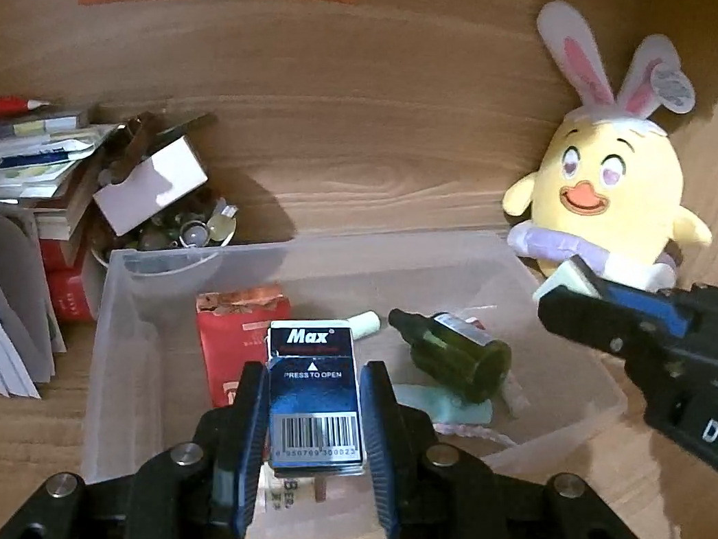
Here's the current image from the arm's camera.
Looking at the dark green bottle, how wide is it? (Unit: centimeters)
4.0 centimeters
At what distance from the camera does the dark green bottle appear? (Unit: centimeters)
24.3 centimeters
